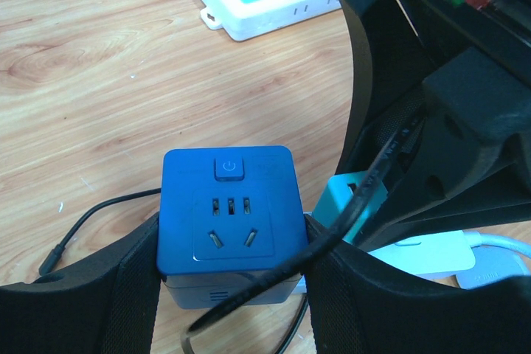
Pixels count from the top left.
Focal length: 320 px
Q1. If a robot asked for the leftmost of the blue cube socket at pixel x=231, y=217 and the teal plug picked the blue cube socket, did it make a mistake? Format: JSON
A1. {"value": "no"}

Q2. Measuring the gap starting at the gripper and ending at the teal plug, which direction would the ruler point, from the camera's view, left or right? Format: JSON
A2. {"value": "right"}

